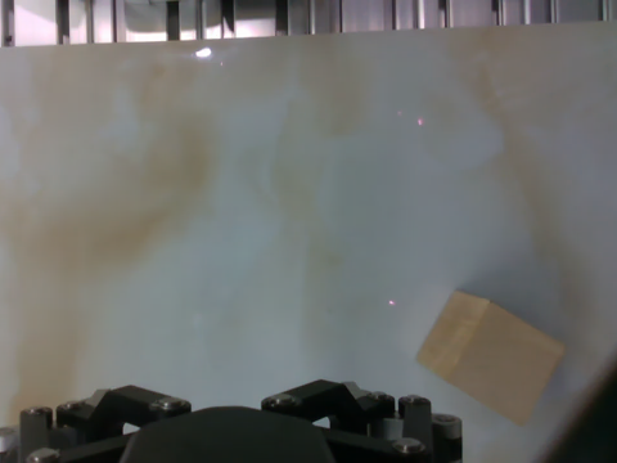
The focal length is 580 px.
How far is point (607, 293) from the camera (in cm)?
42.8
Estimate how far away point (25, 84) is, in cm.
42.1
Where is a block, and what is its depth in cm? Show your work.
Position in the image: (485, 351)
Edges: (468, 393), (513, 317)
Size in pixels = sqrt((513 - 468)^2 + (393 - 317)^2) = 88 px
Physical size ≈ 5.5 cm
Depth = focal length * physical size / size in pixels = 580 * 5.5 / 88 = 36.2 cm
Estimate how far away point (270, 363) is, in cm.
42.3
